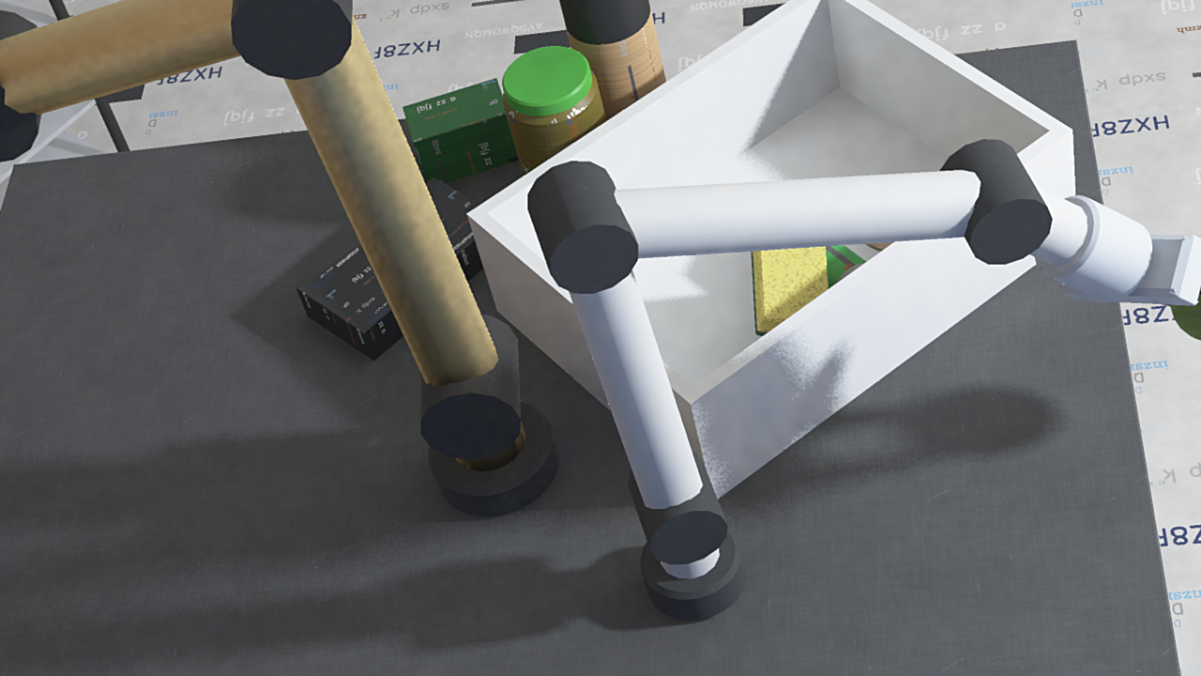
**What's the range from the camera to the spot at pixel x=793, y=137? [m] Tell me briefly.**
It's roughly 2.10 meters from the lens.

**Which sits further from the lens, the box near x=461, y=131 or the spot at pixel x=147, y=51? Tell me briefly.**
The more distant is the box near x=461, y=131.

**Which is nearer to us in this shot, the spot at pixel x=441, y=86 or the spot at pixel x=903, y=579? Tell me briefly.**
Closer: the spot at pixel x=903, y=579

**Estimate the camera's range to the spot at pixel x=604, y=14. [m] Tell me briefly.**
I'd say 1.98 meters.

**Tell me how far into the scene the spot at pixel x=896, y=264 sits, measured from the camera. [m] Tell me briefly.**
About 1.82 meters from the camera.

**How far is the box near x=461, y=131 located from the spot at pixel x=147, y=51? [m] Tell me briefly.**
They're about 0.55 meters apart.

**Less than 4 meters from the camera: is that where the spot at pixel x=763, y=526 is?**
yes

